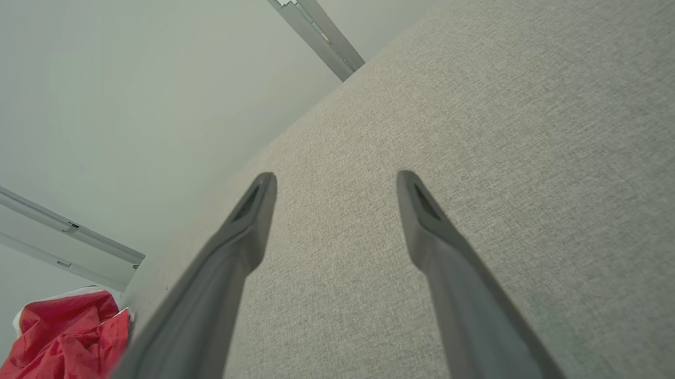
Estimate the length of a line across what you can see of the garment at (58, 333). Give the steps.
Actual span ≈ 13.5 cm
Opposite edges: (18, 333), (128, 333)
Span in pixels = 128 - 18 = 110 px
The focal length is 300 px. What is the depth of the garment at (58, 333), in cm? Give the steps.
Distance = focal length * actual span / span in pixels = 300 * 13.5 / 110 = 36.8 cm
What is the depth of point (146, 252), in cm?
109.1
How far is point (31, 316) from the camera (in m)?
0.39
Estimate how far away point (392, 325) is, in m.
0.18
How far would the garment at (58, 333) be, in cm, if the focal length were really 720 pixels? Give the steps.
Distance = focal length * actual span / span in pixels = 720 * 13.5 / 110 = 88.4 cm
